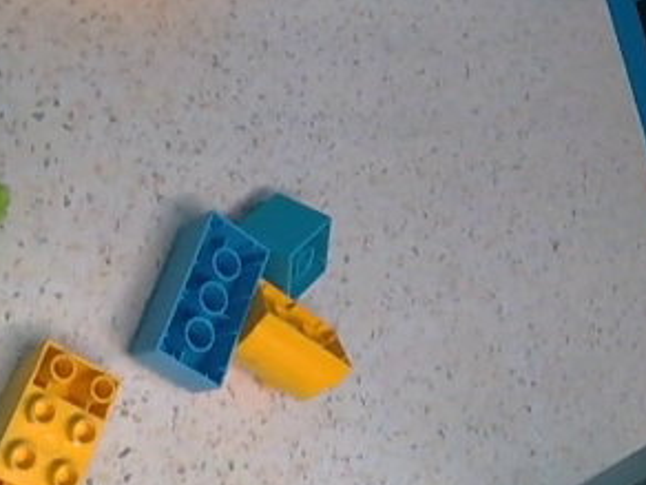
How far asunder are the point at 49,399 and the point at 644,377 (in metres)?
0.426

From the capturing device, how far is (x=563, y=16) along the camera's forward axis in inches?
24.27

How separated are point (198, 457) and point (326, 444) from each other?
68mm

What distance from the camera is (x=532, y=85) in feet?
1.856

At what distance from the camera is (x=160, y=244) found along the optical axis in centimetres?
34.7

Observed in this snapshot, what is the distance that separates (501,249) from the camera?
1.645 feet

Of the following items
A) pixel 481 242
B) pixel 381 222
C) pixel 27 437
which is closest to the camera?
pixel 27 437

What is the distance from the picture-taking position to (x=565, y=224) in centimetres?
55.3

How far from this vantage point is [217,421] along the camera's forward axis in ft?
1.131

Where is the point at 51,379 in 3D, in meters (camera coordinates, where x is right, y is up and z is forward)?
(-0.090, -0.045, 0.280)

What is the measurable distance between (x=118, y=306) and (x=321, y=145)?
143mm

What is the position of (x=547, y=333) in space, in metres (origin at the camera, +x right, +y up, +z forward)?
(0.132, -0.054, 0.512)

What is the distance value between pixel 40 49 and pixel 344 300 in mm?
175

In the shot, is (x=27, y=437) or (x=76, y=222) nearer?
(x=27, y=437)

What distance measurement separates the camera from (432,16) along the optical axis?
1.673 feet

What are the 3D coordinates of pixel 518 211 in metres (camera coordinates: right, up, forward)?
(0.117, 0.018, 0.522)

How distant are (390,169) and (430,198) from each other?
3.2 cm

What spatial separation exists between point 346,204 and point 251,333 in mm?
115

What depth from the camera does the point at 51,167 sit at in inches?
12.68

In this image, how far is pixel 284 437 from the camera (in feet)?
1.198

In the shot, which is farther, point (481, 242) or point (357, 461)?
point (481, 242)

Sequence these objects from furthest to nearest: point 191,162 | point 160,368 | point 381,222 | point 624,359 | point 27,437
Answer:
1. point 624,359
2. point 381,222
3. point 191,162
4. point 160,368
5. point 27,437

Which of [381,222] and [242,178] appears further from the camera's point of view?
[381,222]
